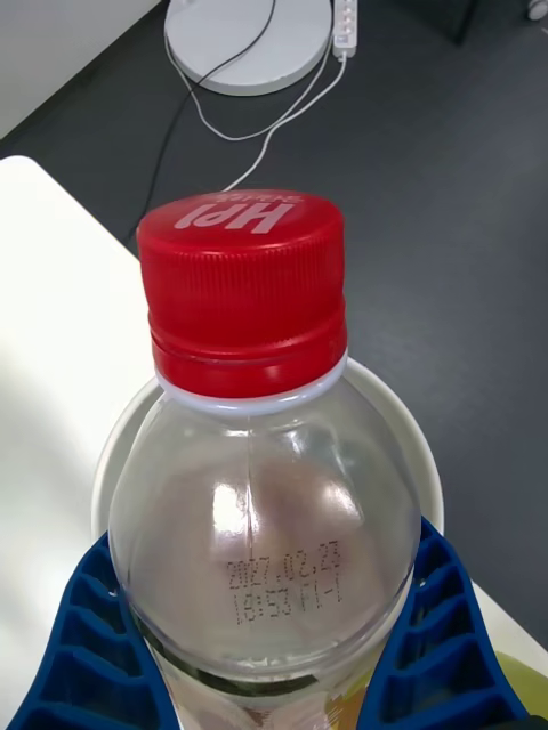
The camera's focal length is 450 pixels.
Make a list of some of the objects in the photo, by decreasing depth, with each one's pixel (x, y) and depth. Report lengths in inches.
1. white round base: [201, 35], 62.4 in
2. white power strip: [345, 17], 60.7 in
3. white bowl: [419, 459], 10.7 in

